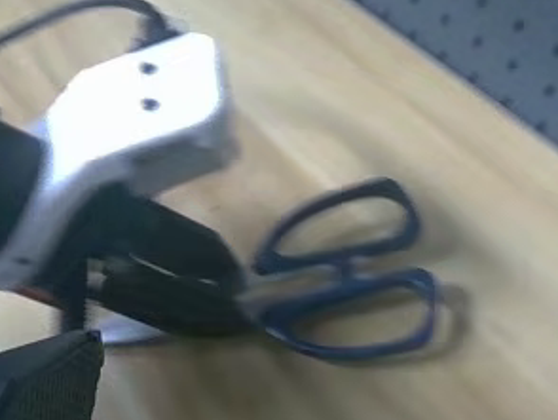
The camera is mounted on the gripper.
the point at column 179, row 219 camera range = 295 mm.
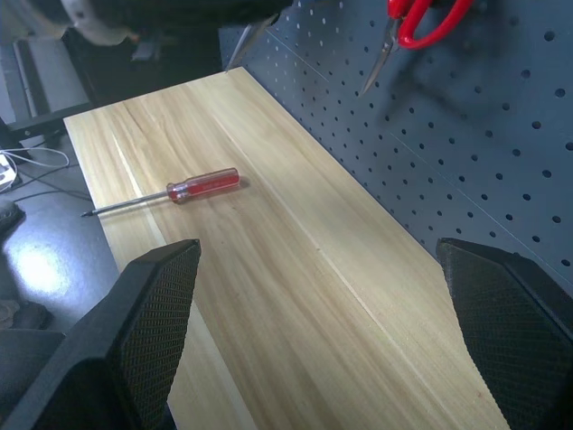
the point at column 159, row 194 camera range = 404 mm.
